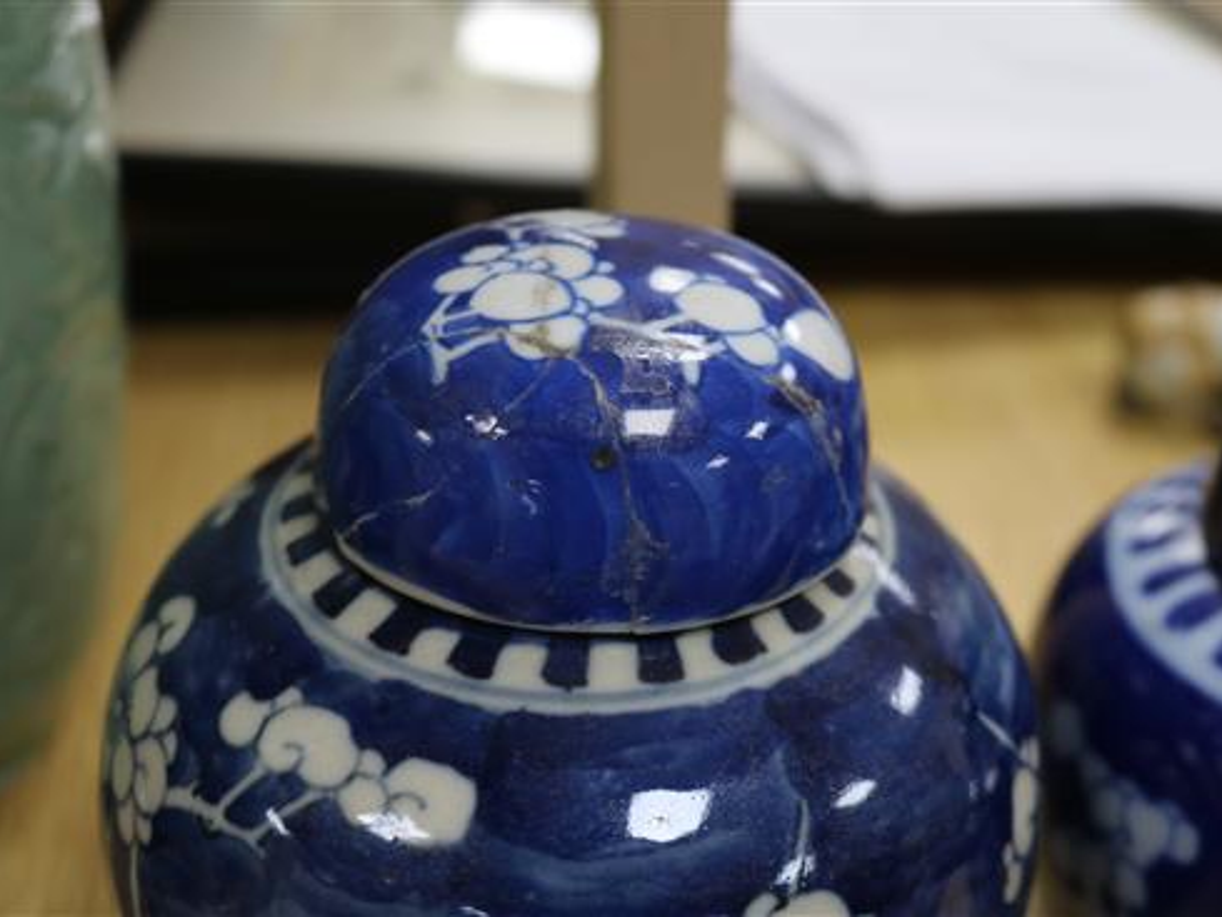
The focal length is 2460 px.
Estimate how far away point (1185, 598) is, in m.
0.501
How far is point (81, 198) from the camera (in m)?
0.511
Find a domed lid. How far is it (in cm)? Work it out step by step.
Position in the image: (593, 426)
Opposite edges: (323, 416), (863, 436)
Span in the image = √((863 - 323)² + (436 - 416)²) = 540 px
Real span ≈ 9.3 cm
Depth = focal length · real span / span in the image = 2460 · 9.3 / 540 = 42.4 cm
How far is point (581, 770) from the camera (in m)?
0.410
